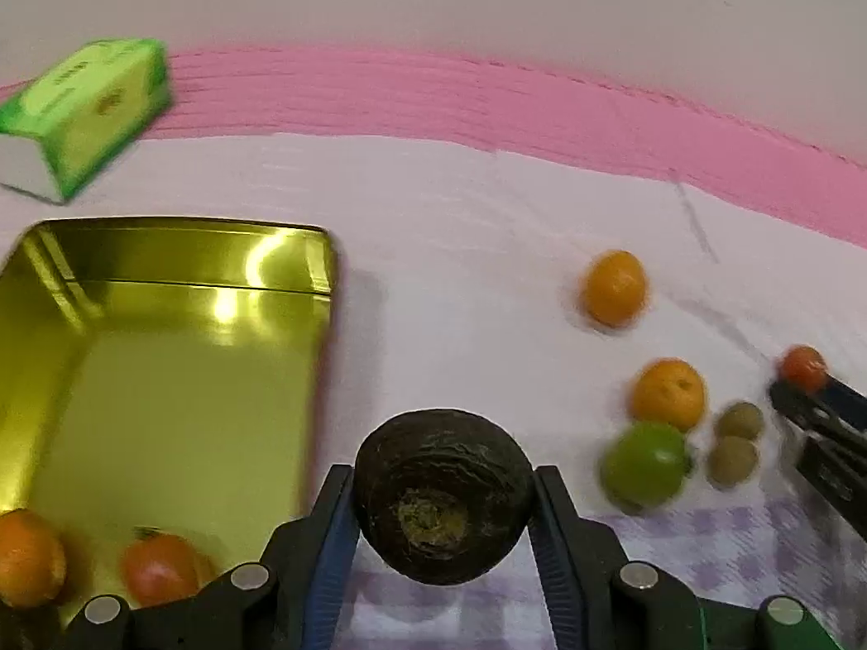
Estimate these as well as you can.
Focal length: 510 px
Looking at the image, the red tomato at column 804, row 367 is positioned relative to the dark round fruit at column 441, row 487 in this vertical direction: up.
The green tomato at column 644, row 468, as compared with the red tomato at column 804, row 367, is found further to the left in the image.
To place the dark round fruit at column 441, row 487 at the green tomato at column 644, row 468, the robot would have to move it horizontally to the right in the image.
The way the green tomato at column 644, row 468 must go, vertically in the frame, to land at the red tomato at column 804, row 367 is up.
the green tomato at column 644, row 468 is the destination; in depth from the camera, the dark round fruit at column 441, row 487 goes farther
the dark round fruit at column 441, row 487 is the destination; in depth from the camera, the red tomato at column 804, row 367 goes closer
